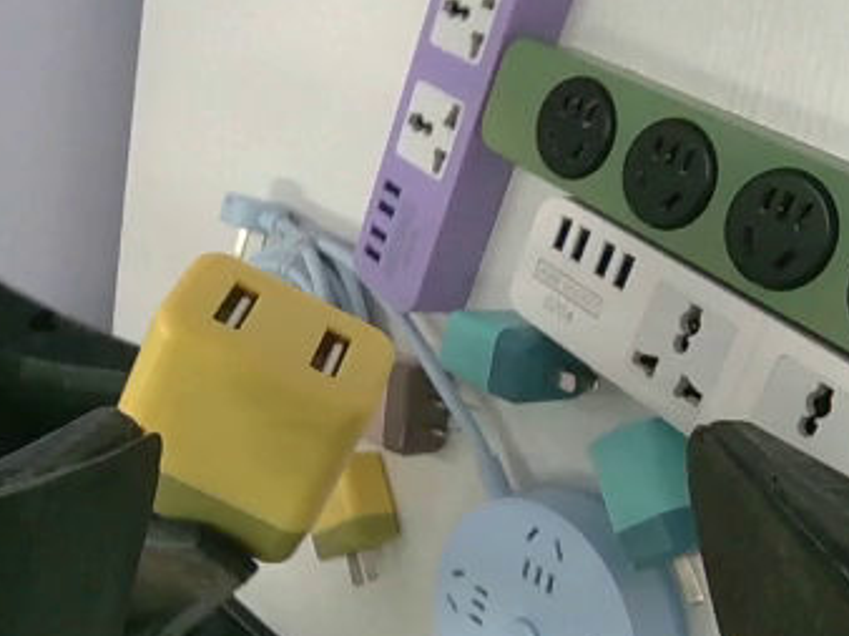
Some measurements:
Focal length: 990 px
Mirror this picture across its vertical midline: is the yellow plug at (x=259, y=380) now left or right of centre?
right
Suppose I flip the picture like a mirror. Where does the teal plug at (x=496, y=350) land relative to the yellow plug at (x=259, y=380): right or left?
left
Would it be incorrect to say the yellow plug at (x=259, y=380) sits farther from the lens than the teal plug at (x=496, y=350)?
yes
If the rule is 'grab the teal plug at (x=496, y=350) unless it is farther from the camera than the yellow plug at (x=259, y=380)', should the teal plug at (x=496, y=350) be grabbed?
no
